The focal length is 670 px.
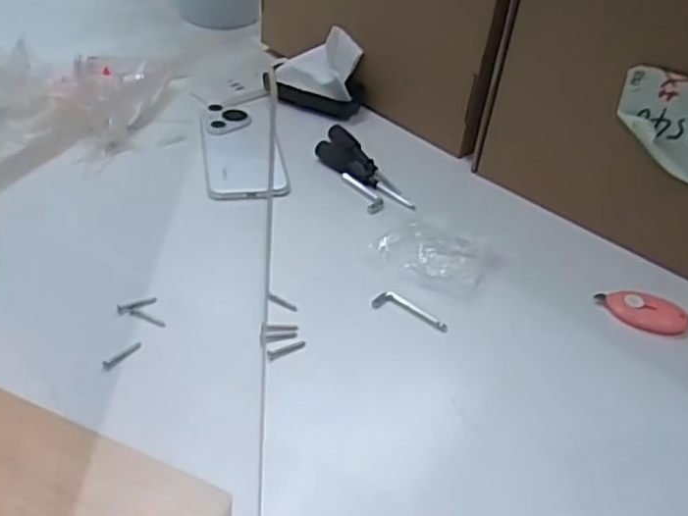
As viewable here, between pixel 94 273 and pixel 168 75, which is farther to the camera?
pixel 168 75

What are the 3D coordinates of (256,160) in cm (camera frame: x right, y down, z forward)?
(-8.1, -9.1, 61.9)

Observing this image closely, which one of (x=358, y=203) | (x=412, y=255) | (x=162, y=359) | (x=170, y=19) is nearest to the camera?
(x=162, y=359)

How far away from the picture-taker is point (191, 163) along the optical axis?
0.60 meters

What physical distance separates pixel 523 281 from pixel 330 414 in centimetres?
20.7

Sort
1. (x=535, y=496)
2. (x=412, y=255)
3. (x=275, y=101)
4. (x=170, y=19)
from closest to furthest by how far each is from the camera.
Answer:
(x=535, y=496) → (x=412, y=255) → (x=275, y=101) → (x=170, y=19)

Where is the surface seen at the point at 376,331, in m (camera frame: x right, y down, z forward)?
(0.023, 0.052, 0.475)

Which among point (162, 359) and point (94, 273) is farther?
point (94, 273)

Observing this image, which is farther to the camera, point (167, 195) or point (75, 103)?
point (75, 103)

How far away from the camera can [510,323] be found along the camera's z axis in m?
0.50

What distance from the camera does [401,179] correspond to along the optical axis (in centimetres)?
62.9

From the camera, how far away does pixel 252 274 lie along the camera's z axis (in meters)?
0.50

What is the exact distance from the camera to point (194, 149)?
622 mm

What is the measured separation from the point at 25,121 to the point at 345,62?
332mm

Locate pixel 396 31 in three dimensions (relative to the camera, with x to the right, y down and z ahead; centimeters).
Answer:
(6.5, -27.9, 83.2)

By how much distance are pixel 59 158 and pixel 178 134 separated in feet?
0.37

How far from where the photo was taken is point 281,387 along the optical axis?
1.396ft

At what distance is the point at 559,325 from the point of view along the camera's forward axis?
50.7 cm

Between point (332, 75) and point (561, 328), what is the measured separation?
37.3cm

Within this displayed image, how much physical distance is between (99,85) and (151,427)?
39.2 cm

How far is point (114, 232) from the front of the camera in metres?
0.52

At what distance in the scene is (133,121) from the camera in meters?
0.64

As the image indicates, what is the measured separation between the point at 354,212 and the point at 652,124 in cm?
24.0
